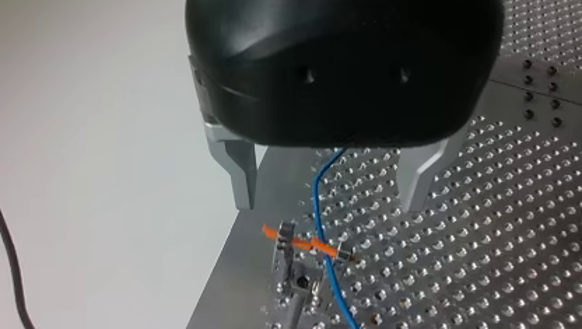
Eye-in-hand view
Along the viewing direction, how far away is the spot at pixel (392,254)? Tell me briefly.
The range from the camera to the spot at pixel (392,254) is 355 mm.
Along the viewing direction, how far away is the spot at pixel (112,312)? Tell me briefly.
The range from the camera to the spot at pixel (112,312) is 309 mm.
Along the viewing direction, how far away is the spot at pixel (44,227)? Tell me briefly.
The range from the camera to the spot at pixel (44,227) is 346 mm.
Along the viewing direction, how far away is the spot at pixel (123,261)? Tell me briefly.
The range from the camera to the spot at pixel (123,261) is 334 mm.
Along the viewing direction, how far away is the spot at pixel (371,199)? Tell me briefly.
The range from the camera to the spot at pixel (371,199) is 385 mm.
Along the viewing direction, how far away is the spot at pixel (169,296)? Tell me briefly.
The range from the camera to the spot at pixel (169,296) is 319 mm.
